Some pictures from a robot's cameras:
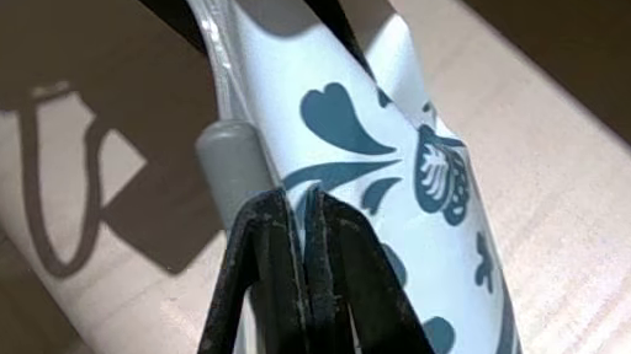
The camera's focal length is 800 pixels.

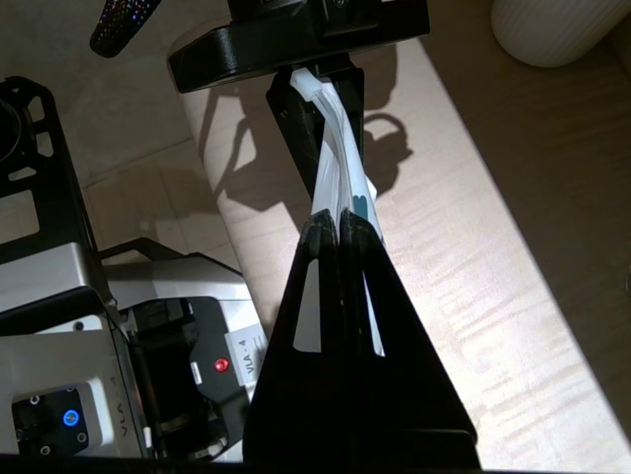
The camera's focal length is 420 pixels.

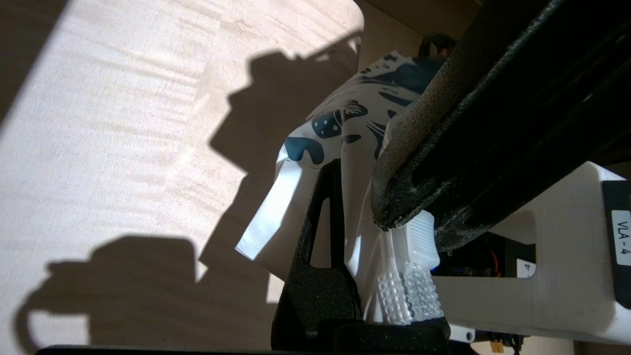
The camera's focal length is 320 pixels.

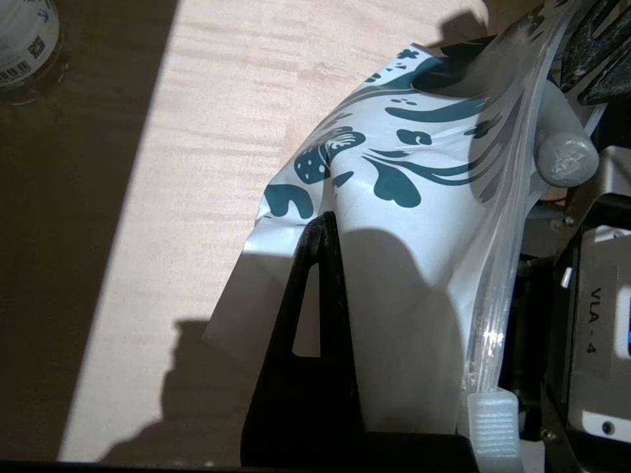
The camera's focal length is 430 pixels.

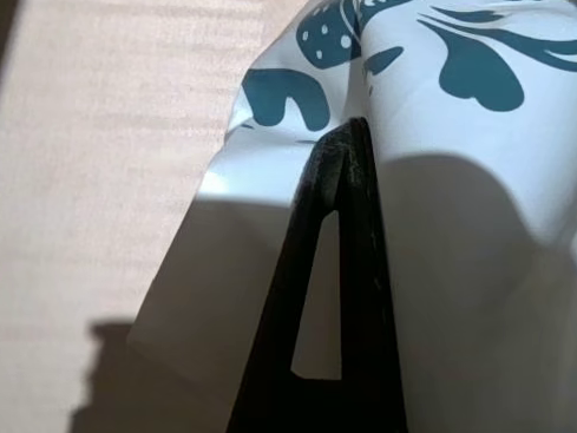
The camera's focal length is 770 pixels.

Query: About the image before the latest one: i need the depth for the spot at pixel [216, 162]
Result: Approximately 25.1 cm.
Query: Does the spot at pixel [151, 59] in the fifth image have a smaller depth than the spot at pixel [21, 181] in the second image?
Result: Yes.
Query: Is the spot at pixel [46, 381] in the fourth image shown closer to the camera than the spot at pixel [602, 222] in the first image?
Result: Yes.
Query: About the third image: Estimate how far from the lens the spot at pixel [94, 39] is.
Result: Approximately 19.2 cm.
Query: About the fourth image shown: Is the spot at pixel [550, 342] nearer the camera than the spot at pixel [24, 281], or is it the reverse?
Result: The spot at pixel [24, 281].
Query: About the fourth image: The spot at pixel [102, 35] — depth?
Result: Approximately 25.6 cm.
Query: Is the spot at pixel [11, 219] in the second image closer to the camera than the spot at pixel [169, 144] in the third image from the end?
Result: No.
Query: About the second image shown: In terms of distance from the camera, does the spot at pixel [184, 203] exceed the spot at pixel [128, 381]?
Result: Yes.
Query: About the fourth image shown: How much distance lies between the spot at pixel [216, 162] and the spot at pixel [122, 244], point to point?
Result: Approximately 7.0 cm.
